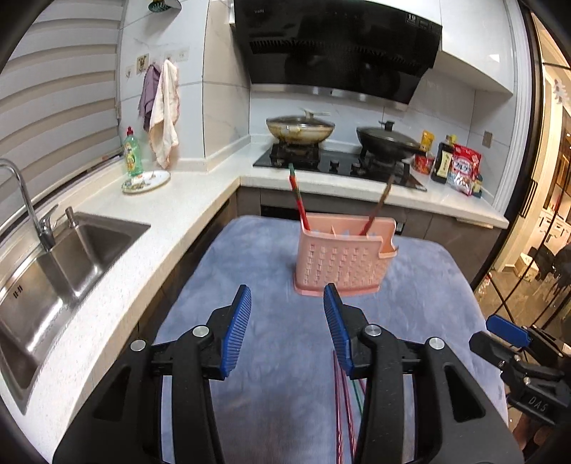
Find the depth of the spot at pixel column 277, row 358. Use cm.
31 centimetres.
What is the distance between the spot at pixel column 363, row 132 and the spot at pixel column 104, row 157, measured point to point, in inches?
46 inches.
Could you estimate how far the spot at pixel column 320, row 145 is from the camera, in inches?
48 inches.
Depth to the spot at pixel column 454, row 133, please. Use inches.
40 inches.
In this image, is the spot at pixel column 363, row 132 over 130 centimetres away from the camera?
No.
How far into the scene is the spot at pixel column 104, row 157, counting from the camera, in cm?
68 centimetres.
